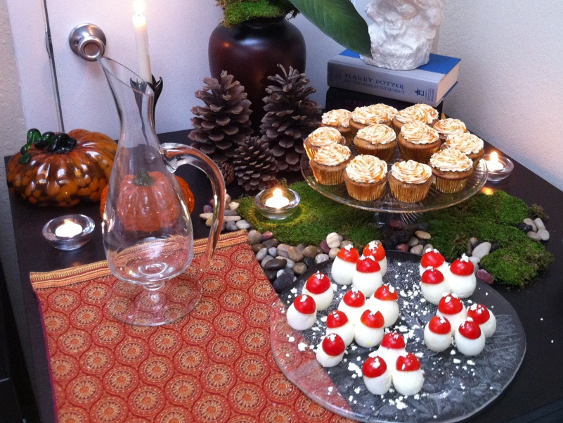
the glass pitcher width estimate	0.16 m.
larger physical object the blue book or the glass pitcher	The glass pitcher.
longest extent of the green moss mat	0.48 m.
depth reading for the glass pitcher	1.11 m.
